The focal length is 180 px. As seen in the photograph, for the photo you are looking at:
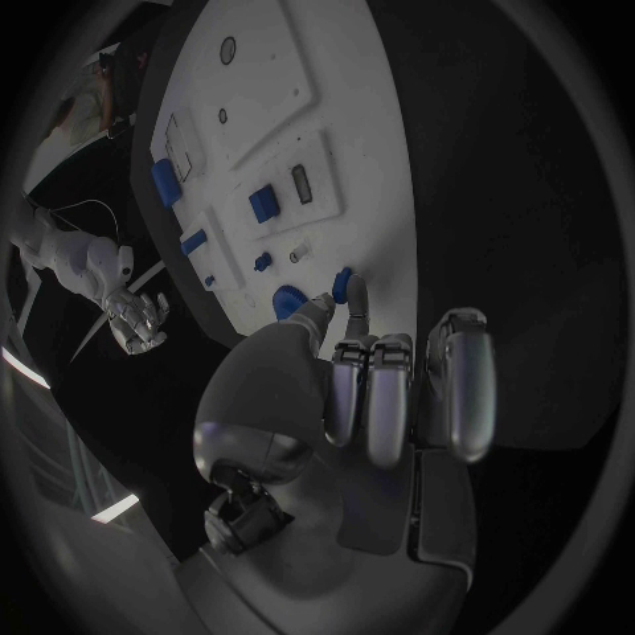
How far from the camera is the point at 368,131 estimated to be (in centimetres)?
8.1

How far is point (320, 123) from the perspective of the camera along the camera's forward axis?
9.0 centimetres

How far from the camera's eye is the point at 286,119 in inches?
3.56

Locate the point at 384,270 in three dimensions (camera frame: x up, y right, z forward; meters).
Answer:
(0.029, 0.048, 0.126)

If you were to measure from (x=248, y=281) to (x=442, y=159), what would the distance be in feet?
0.76

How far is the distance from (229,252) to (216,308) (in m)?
0.20

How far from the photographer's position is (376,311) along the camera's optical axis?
14.9 centimetres

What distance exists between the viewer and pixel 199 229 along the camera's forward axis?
0.682 ft

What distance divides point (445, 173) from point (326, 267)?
0.11m

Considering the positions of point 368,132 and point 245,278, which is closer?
point 368,132

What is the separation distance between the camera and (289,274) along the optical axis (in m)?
0.18

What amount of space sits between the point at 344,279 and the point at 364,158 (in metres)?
0.07

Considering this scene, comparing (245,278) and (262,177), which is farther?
(245,278)

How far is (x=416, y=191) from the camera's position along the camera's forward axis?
0.299 feet

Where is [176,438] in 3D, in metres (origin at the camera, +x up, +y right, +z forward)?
(-0.675, -1.008, 0.902)

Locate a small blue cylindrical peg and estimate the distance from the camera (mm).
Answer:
(344, 285), 127 mm

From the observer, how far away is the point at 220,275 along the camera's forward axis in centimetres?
24.0

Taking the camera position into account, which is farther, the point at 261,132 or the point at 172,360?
the point at 172,360
